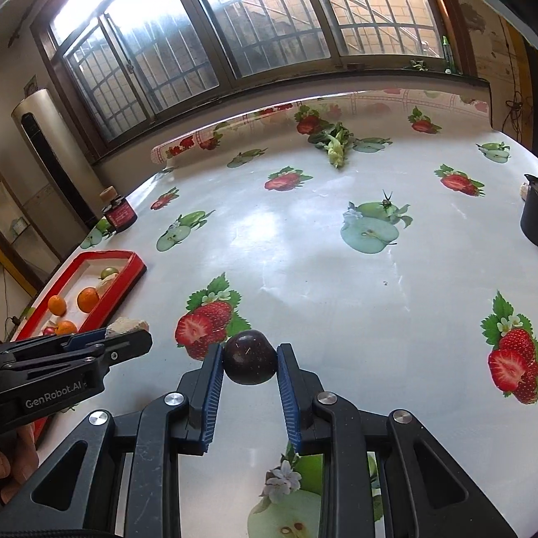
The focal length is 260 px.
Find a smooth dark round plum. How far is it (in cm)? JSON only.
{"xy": [250, 363], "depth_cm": 10.6}
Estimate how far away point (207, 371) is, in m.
0.093
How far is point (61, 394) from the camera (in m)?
0.088
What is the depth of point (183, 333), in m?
0.228
